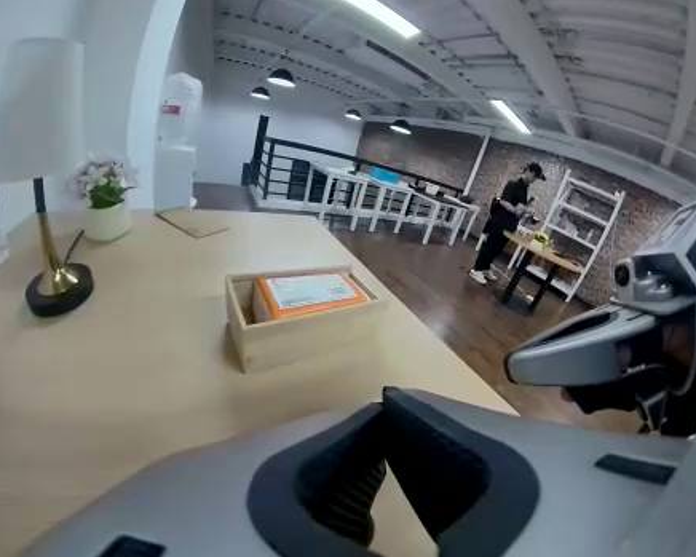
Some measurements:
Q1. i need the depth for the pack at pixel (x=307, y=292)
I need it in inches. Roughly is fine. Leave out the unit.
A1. 13

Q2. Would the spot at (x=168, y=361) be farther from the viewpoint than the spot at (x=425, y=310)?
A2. no

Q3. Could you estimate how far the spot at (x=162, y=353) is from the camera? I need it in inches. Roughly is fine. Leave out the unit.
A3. 10

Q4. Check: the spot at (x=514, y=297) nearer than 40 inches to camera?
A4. no

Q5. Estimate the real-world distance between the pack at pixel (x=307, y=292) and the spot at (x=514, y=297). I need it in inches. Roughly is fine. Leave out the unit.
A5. 114

